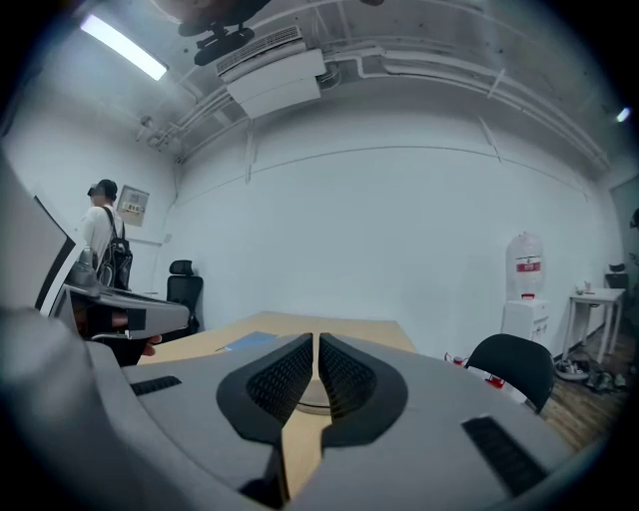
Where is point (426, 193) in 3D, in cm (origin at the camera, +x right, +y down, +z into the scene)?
(77.3, -46.9, 89.7)

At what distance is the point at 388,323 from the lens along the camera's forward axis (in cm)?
83.5

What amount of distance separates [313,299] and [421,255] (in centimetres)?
81.3

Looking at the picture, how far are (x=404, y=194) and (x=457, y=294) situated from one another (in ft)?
2.60

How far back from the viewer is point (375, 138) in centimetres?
100.6

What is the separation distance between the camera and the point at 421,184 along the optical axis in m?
0.91

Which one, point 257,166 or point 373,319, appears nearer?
point 373,319

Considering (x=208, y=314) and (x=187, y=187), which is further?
(x=187, y=187)

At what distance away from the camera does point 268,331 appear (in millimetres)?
715

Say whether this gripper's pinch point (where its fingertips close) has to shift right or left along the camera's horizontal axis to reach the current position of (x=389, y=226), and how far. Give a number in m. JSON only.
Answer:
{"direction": "right", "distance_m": 0.490}

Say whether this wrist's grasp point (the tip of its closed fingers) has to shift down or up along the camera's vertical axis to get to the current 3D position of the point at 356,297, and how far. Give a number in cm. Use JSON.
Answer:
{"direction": "down", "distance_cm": 21.5}

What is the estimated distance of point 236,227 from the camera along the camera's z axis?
1.30m

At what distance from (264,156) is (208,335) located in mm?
1523

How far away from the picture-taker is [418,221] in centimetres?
90.8

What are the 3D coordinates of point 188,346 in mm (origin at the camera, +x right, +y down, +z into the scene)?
(-516, 350, 435)

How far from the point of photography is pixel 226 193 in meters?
1.37

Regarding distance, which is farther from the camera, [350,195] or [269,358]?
[350,195]

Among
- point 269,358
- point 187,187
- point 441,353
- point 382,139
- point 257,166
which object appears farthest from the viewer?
point 187,187

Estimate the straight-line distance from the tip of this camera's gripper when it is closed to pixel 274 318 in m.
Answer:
0.96

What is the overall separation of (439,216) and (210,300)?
218.3 centimetres

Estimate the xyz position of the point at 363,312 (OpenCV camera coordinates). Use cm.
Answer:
(30.6, 36.9, 96.9)

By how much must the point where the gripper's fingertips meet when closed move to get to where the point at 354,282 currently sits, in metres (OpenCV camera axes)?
(0.253, 0.113, 0.895)

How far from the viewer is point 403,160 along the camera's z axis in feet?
3.10

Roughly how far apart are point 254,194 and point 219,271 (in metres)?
0.83

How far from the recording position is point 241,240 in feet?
4.19

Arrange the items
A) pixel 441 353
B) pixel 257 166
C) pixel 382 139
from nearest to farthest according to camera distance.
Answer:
pixel 441 353 → pixel 382 139 → pixel 257 166

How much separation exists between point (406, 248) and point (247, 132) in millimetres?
2014
